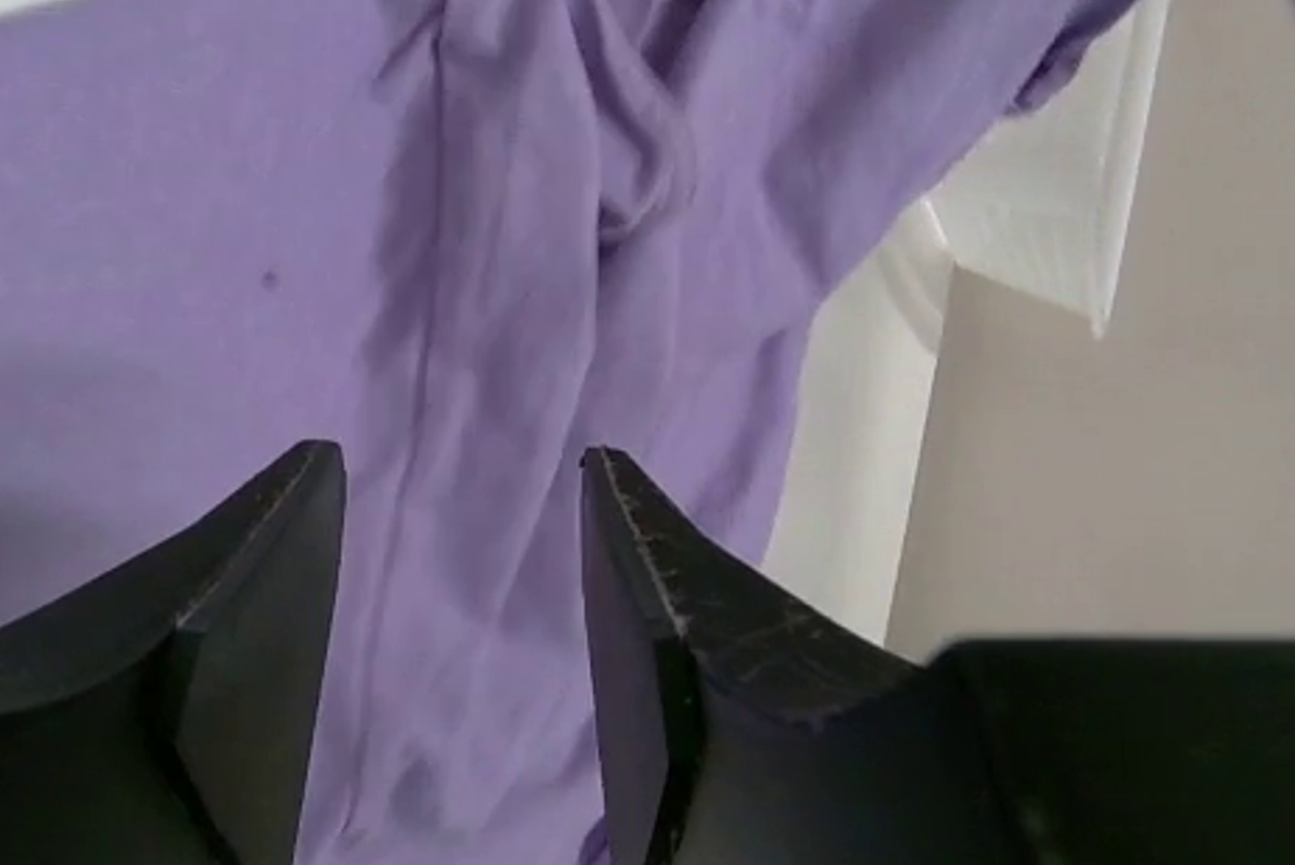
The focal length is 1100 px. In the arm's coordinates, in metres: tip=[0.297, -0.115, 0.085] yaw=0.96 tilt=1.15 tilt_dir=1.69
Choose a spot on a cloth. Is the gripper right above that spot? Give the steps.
Cloth: pixel (183, 281)
Where the gripper would land: (104, 395)
Offset right in the picture: about 0.019 m
Offset up in the picture: about 0.017 m
Picture right, in the arm's axes = (cos(yaw), sin(yaw)) = (cos(0.96), sin(0.96)) = (0.574, 0.819)
Picture up, in the arm's axes = (-sin(yaw), cos(yaw)) = (-0.819, 0.574)
Move = offset right * picture right + offset up * picture up = 0.019 * (0.574, 0.819) + 0.017 * (-0.819, 0.574) = (-0.003, 0.025) m
New position = tip + move = (0.297, -0.115) + (-0.003, 0.025) = (0.294, -0.090) m
Distance to move = sqrt((-0.003)^2 + 0.025^2) = 0.025 m
Lined up (within 0.02 m)? 0.025 >= 0.02, so no
